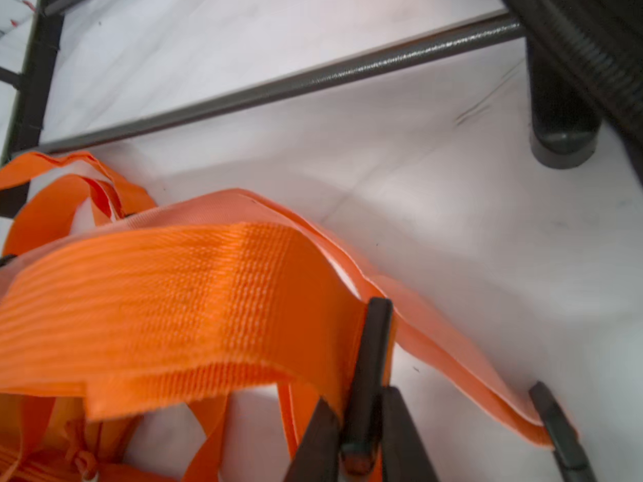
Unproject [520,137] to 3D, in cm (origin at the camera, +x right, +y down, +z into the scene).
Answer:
(10.1, -4.9, 16.0)

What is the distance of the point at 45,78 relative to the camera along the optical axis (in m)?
0.46

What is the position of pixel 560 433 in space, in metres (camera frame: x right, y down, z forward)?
(0.097, 0.072, 0.135)

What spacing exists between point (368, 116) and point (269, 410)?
0.18 meters

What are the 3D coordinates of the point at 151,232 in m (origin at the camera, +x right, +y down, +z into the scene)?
(-0.038, -0.002, 0.084)

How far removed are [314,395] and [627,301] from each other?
153 mm

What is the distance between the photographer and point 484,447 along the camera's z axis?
6.24 inches

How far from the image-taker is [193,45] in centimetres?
31.3

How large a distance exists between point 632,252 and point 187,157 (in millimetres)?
300

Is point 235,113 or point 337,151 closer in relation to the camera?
point 337,151

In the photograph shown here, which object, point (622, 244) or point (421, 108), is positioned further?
point (421, 108)

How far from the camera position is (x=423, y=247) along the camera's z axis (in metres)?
0.18

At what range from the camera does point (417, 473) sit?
67 millimetres

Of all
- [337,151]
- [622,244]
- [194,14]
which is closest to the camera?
[622,244]

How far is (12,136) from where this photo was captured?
1.456 feet

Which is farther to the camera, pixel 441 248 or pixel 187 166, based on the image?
pixel 187 166

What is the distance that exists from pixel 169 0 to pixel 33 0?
0.39 m

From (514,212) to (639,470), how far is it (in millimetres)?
106

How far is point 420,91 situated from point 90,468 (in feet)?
1.08

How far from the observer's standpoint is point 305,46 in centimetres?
24.0

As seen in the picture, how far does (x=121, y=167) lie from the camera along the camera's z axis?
34.7 cm

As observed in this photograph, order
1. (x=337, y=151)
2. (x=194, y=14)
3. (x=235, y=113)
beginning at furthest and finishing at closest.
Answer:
(x=194, y=14) → (x=235, y=113) → (x=337, y=151)

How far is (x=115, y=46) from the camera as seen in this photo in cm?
38.9
